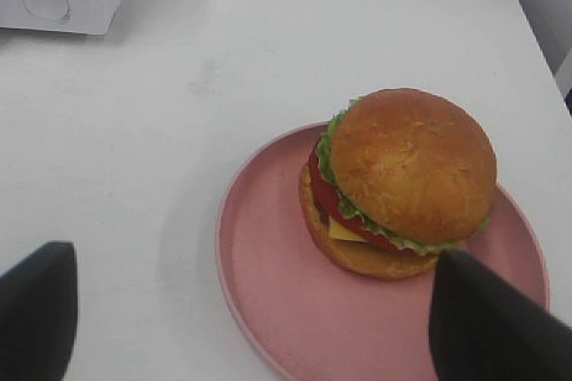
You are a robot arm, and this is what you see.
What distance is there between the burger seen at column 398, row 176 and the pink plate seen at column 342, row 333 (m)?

0.096 m

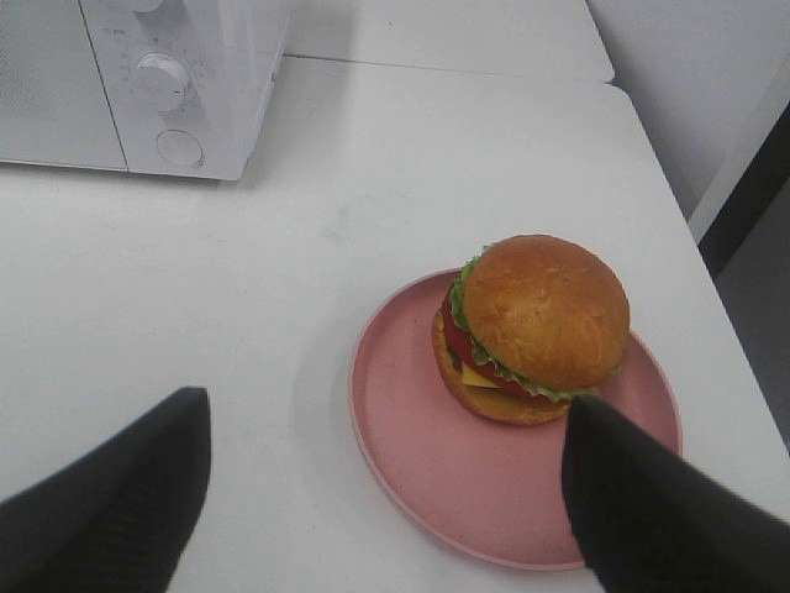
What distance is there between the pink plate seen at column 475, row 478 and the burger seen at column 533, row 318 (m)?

0.099 m

